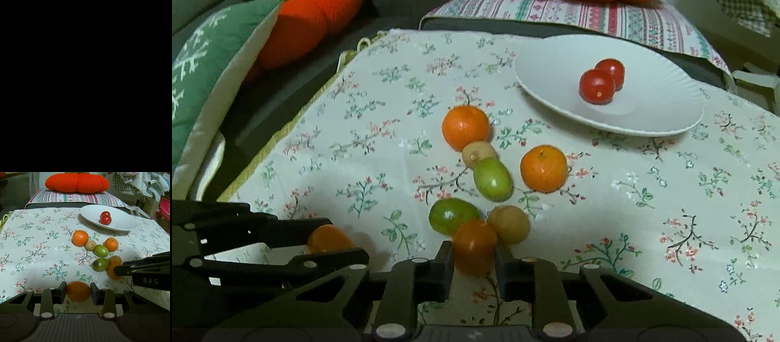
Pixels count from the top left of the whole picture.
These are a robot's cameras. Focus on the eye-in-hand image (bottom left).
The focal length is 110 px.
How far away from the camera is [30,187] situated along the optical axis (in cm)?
135.4

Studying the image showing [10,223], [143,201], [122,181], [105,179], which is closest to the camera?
[10,223]

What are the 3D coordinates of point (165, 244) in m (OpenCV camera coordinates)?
(0.354, -0.056, 0.362)

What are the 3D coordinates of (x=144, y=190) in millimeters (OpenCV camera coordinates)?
(737, -807, 945)

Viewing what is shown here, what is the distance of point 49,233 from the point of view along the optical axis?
298 mm

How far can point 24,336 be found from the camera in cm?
3.5

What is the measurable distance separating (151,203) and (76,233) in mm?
2136

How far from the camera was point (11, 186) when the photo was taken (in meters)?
0.346

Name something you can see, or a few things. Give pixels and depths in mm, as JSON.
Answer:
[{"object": "mandarin", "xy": [78, 291], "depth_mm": 134}]

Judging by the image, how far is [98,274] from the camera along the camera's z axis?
217 mm

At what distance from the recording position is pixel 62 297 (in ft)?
0.351

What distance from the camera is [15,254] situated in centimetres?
22.0

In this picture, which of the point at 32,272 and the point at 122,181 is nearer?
the point at 32,272

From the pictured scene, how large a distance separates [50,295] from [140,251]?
291 mm

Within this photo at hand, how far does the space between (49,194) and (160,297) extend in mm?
590

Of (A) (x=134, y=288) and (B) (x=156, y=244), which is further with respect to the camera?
(B) (x=156, y=244)

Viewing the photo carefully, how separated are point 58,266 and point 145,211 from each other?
2.330 m

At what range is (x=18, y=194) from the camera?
0.410 m
